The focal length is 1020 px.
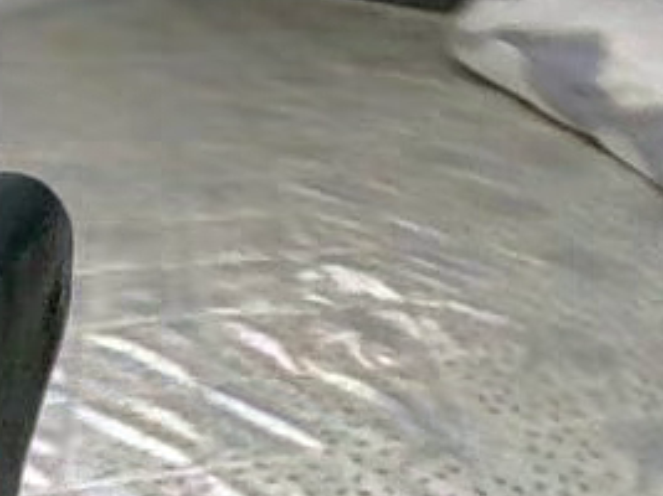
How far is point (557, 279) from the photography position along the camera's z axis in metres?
0.903

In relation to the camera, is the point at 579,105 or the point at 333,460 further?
the point at 579,105

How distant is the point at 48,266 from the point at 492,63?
1.314 metres

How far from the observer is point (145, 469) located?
66.9cm

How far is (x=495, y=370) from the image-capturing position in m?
0.777

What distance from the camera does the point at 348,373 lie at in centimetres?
77.0

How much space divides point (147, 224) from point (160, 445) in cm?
33.7

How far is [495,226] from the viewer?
0.991 meters

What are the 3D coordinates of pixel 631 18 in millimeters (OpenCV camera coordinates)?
(357, -274, 1184)

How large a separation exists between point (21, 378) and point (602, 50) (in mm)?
1159

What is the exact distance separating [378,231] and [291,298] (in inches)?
5.88

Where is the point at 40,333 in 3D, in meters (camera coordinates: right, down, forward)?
(-0.028, 0.008, 0.097)

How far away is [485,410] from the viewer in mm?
733

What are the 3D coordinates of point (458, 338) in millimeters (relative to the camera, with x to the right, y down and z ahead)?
(101, 71, 814)

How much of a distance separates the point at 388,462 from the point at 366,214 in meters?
0.372

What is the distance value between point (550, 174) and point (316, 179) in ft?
0.842

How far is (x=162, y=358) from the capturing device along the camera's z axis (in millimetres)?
781

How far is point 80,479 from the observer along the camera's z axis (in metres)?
0.658

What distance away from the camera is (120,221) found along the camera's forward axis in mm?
988
